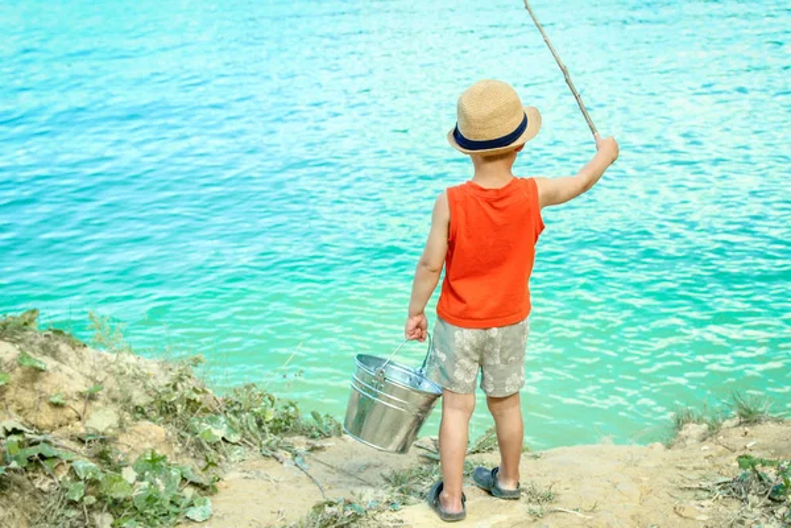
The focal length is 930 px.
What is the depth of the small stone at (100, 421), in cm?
389.5
